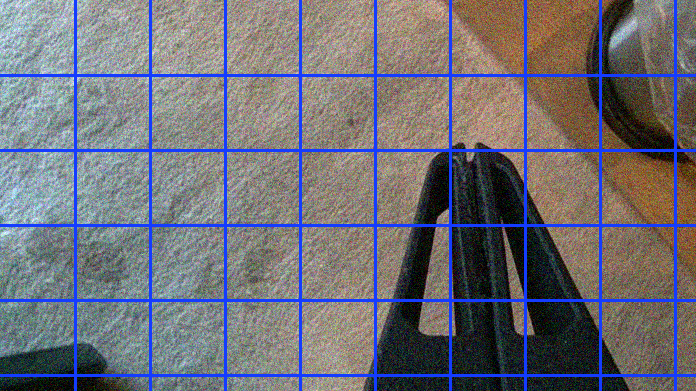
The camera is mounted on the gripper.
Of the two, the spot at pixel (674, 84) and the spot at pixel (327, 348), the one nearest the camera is the spot at pixel (674, 84).
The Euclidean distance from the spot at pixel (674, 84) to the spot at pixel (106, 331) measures 25.5 inches.
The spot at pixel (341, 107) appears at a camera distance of 26.9 inches.
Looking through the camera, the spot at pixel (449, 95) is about 26.5 inches away.
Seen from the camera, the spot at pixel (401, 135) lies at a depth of 26.5 inches.
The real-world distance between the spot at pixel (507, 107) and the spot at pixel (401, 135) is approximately 5.3 inches.
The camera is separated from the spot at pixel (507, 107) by 26.2 inches.
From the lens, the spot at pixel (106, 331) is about 27.1 inches away.
